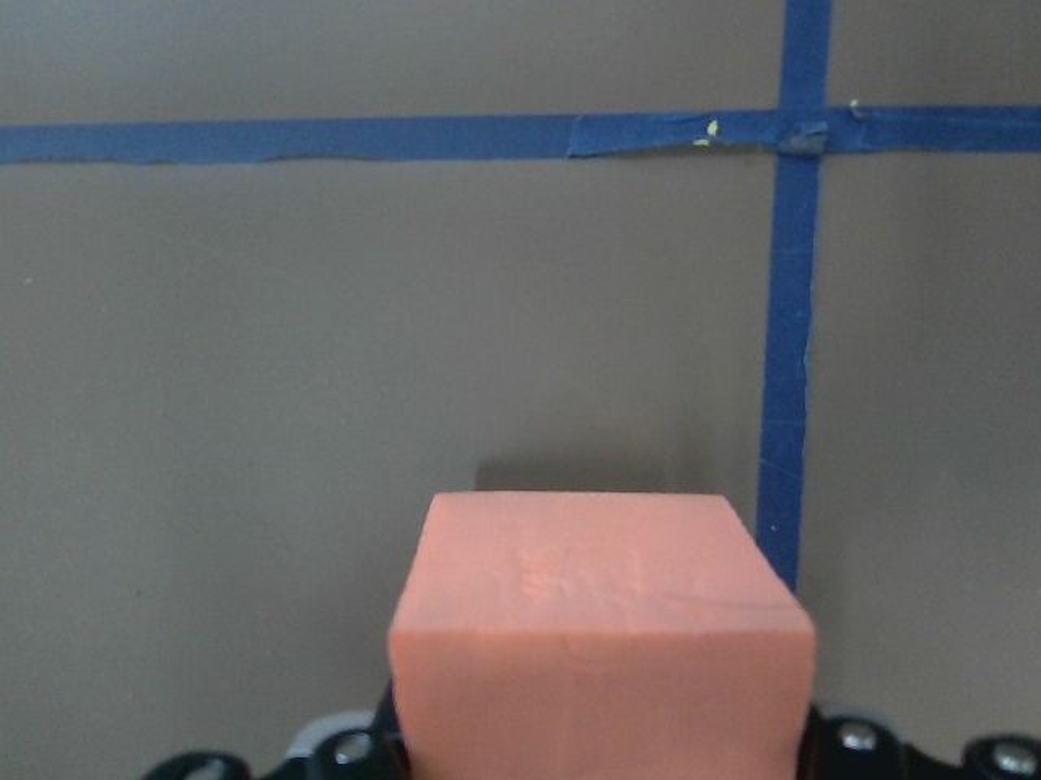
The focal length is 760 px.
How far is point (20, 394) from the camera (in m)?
0.192
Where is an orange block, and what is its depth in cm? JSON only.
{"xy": [583, 634], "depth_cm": 11.4}
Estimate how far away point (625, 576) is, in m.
0.131
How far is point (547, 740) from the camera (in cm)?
11.7
